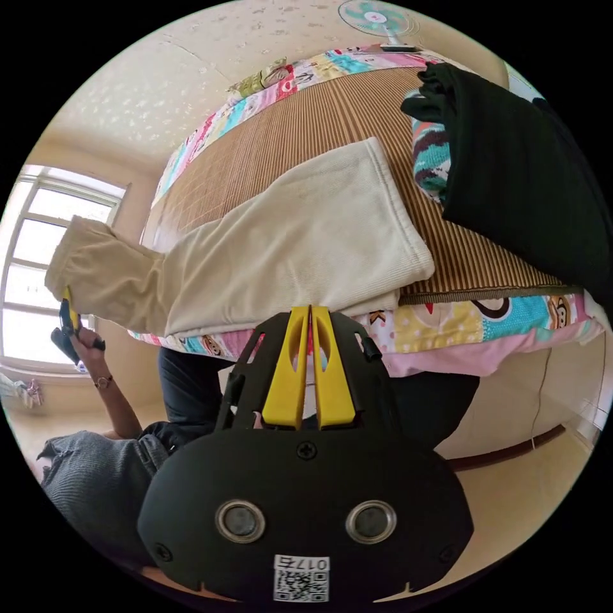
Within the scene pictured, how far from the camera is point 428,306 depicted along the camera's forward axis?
195mm

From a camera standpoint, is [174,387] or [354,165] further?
[174,387]

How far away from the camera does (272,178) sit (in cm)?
33.4

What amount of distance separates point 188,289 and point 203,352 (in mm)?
174

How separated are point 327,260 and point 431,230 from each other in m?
0.15

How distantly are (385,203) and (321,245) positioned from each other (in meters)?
0.11

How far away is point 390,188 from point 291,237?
166mm

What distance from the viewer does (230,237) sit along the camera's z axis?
311 millimetres

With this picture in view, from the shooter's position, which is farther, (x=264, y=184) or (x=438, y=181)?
(x=264, y=184)

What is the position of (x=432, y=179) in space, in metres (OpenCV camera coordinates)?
(0.149, -0.157, 0.143)

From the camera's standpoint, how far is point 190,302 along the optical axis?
37.3 centimetres

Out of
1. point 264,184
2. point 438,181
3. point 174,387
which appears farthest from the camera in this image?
point 174,387

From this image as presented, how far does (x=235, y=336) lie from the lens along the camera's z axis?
1.123ft

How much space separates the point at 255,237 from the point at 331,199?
14.6 cm

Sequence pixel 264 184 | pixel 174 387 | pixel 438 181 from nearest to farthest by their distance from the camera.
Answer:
pixel 438 181, pixel 264 184, pixel 174 387

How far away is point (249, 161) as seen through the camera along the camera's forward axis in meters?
0.39

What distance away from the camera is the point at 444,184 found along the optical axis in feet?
0.46

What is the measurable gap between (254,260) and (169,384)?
566 mm

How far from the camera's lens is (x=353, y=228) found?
225 millimetres

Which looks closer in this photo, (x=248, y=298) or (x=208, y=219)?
(x=248, y=298)

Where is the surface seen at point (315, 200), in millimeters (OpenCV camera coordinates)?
(14, -179, 254)

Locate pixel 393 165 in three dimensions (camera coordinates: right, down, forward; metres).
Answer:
(0.146, -0.247, 0.217)

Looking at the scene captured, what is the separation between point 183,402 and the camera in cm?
46.7
